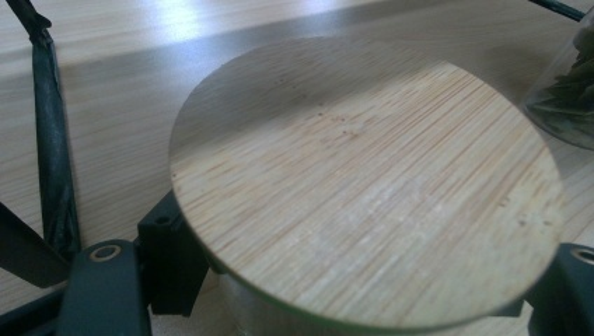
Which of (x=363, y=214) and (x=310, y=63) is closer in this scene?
(x=363, y=214)

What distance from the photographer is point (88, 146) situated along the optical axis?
0.523 feet

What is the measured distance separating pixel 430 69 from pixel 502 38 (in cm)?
27.3

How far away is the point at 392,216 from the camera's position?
0.133 feet

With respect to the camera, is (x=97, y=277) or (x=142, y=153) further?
(x=142, y=153)

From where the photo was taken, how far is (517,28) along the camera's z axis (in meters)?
0.28

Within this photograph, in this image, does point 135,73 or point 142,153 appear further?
point 135,73

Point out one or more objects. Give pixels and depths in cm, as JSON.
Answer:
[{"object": "bamboo lid", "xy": [364, 182], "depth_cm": 4.4}]

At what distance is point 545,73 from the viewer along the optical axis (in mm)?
189

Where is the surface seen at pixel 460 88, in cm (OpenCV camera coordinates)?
(3.2, -1.5, 5.8)

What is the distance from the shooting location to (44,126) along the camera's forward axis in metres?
0.16

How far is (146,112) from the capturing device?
179 mm

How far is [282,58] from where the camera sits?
6.3 cm

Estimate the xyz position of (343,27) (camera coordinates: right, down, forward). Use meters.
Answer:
(0.040, -0.121, 0.260)

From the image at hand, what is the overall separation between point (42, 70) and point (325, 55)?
0.699 feet

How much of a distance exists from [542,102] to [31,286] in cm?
27.3

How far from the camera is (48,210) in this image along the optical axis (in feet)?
0.42

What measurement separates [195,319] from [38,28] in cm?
22.5
